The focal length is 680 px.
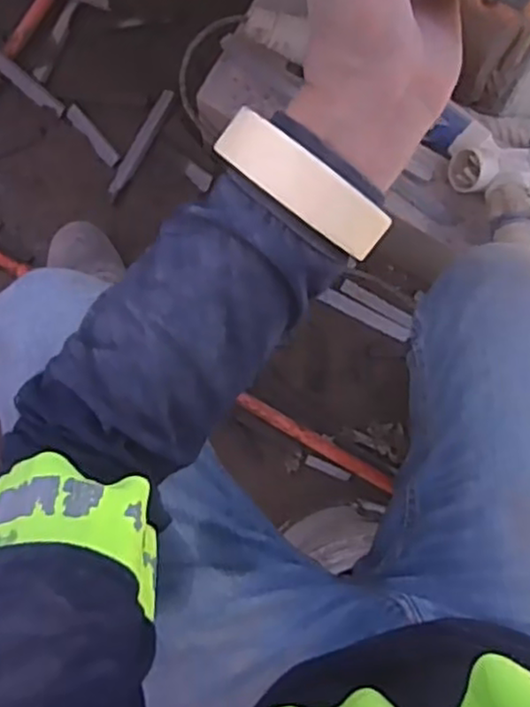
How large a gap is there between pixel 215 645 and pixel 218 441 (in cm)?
54.1

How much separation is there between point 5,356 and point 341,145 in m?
0.259

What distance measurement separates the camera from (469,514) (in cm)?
50.8

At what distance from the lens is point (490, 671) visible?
31.2cm

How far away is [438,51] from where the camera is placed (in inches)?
11.43

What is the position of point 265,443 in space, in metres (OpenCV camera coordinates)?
(0.001, 0.126, 0.984)

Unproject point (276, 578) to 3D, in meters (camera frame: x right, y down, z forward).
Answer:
(0.008, 0.154, 0.479)

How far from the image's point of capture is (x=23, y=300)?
436 millimetres

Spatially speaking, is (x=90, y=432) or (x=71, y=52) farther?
(x=71, y=52)

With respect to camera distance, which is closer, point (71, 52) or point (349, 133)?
point (349, 133)

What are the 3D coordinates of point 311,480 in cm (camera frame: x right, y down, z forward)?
(6.7, 17.9, 98.3)

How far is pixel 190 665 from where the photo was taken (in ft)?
1.447

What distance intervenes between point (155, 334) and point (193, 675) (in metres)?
0.243

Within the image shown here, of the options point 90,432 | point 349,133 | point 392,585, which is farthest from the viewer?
point 392,585

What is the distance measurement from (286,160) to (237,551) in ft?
0.938

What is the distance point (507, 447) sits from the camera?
493 mm

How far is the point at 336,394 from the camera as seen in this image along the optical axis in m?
1.004

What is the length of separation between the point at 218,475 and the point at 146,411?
0.175 metres

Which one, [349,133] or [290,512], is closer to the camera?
[349,133]

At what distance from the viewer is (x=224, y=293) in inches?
12.28

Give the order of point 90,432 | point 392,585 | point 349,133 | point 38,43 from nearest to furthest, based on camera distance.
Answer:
point 349,133 < point 90,432 < point 392,585 < point 38,43

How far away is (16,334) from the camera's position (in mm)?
423

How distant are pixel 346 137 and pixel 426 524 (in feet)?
1.113
